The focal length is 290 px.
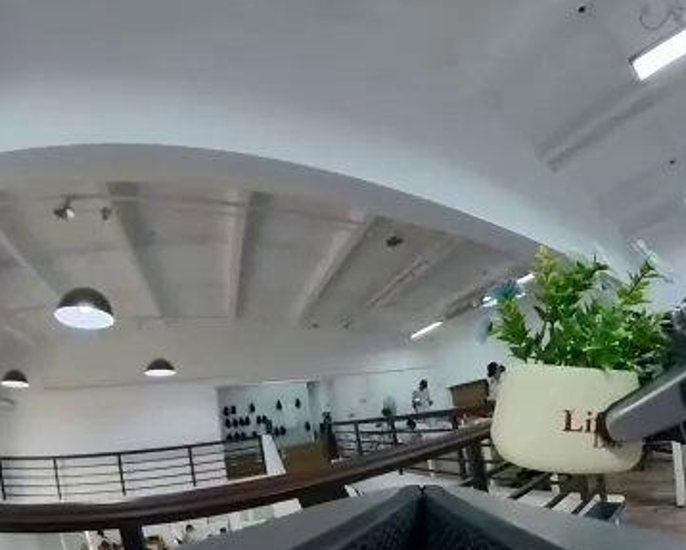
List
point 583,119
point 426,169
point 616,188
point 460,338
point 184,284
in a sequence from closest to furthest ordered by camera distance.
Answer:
1. point 426,169
2. point 583,119
3. point 616,188
4. point 184,284
5. point 460,338

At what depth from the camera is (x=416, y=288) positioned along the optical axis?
5.74m

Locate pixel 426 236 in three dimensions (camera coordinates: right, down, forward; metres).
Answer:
(1.244, -0.619, 4.381)

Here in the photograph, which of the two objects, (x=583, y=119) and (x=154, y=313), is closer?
(x=583, y=119)

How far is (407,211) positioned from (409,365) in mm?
5605

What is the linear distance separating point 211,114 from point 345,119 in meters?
0.66

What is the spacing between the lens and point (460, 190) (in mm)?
1676

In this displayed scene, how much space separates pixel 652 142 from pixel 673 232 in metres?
2.05

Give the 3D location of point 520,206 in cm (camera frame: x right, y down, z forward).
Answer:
(132.1, -59.9, 199.5)

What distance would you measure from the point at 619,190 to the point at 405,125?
3.62m

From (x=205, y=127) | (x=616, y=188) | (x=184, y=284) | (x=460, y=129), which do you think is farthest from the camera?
(x=184, y=284)

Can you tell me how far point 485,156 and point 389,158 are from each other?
1069 millimetres

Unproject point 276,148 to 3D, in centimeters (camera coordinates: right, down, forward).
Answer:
(-28.3, -52.5, 123.9)

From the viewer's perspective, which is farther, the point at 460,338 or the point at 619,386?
the point at 460,338

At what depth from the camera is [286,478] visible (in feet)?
2.42

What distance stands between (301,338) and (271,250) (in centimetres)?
271.3

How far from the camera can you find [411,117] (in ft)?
6.00

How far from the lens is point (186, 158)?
111.7 cm

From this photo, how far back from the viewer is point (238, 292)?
18.684 ft

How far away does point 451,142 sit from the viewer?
1.92 m

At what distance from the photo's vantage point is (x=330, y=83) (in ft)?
5.39

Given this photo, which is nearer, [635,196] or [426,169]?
[426,169]

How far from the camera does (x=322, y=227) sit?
4352 mm
